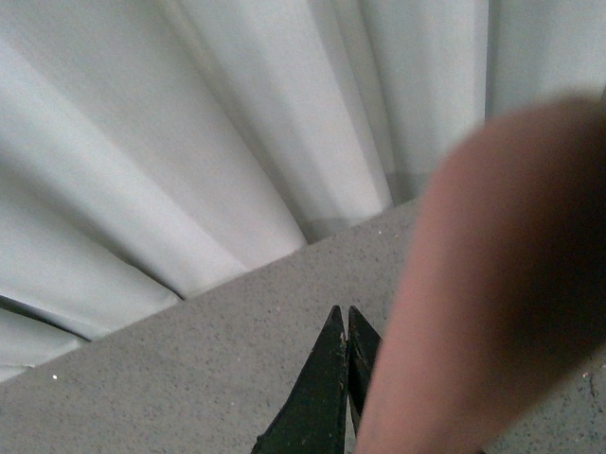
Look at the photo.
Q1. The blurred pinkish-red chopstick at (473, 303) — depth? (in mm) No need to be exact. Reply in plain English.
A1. The camera is separated from the blurred pinkish-red chopstick at (473, 303) by 128 mm.

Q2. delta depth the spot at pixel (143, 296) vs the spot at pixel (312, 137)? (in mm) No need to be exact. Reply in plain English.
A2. The additional distance from the camera to the spot at pixel (143, 296), beyond the spot at pixel (312, 137), is 85 mm.

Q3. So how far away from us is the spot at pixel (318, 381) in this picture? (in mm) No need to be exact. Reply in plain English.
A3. From where the picture was taken, the spot at pixel (318, 381) is about 70 mm away.

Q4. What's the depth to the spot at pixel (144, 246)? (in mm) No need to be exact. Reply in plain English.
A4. The camera sees the spot at pixel (144, 246) at a depth of 402 mm.

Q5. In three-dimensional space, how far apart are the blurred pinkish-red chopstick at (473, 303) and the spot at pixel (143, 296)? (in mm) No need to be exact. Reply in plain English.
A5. Going straight from the blurred pinkish-red chopstick at (473, 303) to the spot at pixel (143, 296) covers 391 mm.

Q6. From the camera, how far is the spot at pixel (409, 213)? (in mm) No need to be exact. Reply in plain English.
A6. The distance between the lens and the spot at pixel (409, 213) is 409 mm.

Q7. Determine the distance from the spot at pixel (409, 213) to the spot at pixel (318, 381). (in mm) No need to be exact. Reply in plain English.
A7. Straight-line distance, the spot at pixel (409, 213) to the spot at pixel (318, 381): 360 mm.

